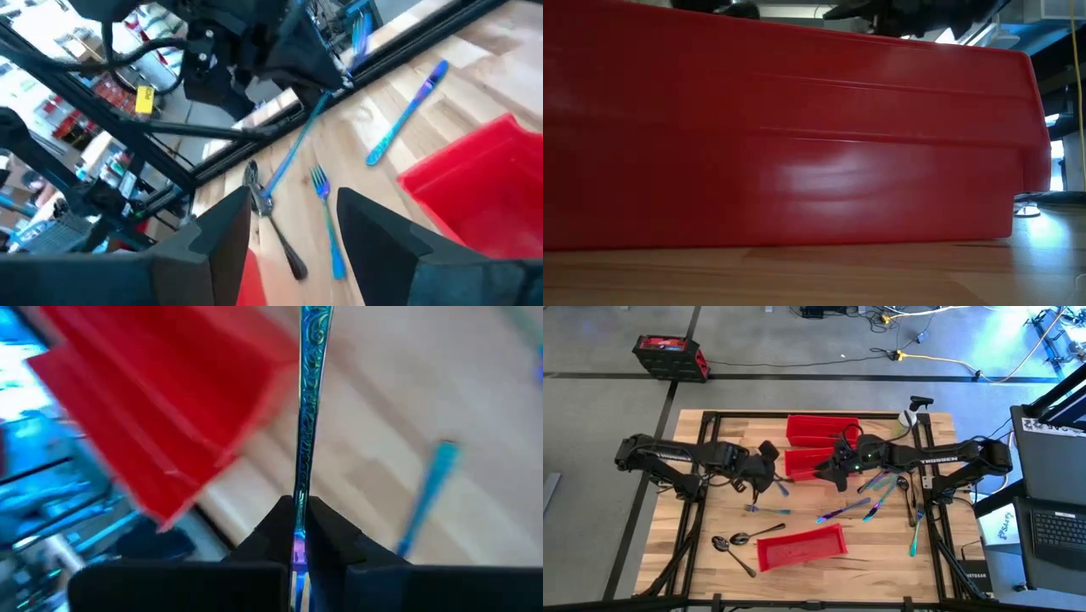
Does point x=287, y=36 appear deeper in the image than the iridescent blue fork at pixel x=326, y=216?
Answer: no
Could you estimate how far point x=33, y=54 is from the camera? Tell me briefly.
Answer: About 18.9 inches from the camera.
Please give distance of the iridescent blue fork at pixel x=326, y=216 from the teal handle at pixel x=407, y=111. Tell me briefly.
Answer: About 8.1 inches.
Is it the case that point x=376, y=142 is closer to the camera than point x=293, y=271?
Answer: no
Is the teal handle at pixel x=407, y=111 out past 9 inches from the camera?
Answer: yes
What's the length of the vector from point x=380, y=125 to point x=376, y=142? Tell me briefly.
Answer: Somewhere around 1.5 inches.
